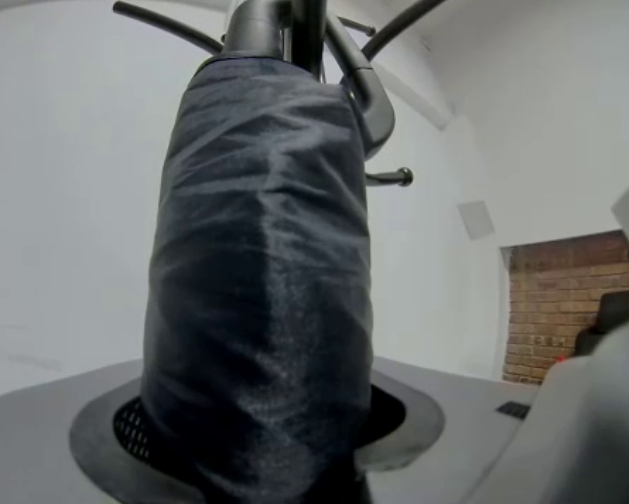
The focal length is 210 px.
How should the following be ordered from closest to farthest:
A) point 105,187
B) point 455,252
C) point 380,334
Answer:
point 105,187 < point 380,334 < point 455,252

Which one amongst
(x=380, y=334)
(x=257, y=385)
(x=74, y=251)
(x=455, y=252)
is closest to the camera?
(x=257, y=385)

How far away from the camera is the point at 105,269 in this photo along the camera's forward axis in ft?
0.922

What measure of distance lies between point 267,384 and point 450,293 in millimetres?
1181

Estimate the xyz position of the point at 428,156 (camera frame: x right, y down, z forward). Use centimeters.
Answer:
(61.5, -48.1, 104.1)

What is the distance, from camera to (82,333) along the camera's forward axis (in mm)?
242

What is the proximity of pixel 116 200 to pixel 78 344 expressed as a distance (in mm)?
306

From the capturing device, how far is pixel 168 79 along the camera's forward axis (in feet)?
1.188

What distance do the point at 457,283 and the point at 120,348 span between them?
1349mm

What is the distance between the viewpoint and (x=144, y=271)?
0.327 meters

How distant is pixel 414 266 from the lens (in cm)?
82.3

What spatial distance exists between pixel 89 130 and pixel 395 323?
1.026 metres

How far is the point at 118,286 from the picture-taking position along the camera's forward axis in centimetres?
29.4

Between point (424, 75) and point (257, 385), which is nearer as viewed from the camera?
point (257, 385)

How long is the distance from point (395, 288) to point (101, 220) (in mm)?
846

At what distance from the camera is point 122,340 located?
28.8cm

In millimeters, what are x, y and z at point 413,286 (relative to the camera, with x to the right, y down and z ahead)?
(377, 131, 807)

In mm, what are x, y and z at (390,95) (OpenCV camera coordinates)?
(422, -770, 938)

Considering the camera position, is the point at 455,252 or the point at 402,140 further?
the point at 455,252

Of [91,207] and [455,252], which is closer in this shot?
[91,207]

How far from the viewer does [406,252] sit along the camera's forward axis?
797 millimetres

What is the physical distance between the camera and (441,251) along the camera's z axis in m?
0.971

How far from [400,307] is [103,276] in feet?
2.810
